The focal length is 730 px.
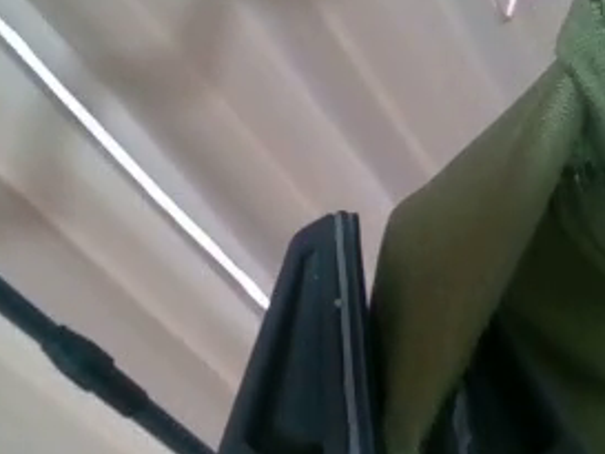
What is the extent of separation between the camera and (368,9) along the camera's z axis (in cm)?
83.0

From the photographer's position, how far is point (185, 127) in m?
0.796

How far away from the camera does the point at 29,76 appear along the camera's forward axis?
0.718m

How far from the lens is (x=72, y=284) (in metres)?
0.873

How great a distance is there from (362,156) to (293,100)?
121 millimetres

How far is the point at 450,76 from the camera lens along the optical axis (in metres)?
0.907

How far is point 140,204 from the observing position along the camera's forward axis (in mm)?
820

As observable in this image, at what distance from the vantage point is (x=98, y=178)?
2.619 feet

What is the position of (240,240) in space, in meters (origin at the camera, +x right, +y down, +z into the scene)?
(-0.073, 0.017, 0.864)

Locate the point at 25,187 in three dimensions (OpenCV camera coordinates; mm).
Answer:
(-302, -43, 807)

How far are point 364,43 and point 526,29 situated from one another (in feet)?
0.760

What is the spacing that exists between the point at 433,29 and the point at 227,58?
25.1 cm

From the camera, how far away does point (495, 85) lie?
0.943m

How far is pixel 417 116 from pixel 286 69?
19.2cm

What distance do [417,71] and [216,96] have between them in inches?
9.72

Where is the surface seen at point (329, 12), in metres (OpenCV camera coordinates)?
(0.029, -0.235, 0.820)

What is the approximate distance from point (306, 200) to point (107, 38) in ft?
0.996

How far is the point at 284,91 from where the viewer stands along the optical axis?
82.5 cm

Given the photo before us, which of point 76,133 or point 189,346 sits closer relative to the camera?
point 76,133

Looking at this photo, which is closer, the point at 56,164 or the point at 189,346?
the point at 56,164
